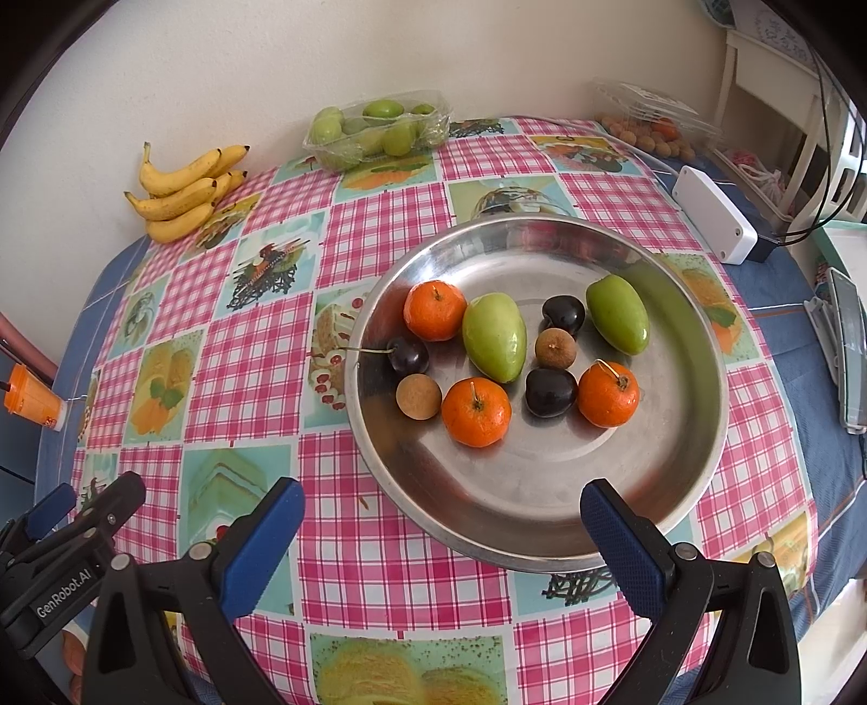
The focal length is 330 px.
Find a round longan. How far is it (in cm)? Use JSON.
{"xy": [418, 396], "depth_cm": 18.7}
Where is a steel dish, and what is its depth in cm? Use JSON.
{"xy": [542, 532], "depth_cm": 15.5}
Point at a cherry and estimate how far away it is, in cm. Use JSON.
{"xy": [408, 356], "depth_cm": 19.4}
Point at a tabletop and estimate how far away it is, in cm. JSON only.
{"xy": [380, 564], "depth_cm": 16.5}
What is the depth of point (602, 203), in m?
0.266
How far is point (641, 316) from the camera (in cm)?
17.6
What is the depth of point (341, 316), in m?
0.243
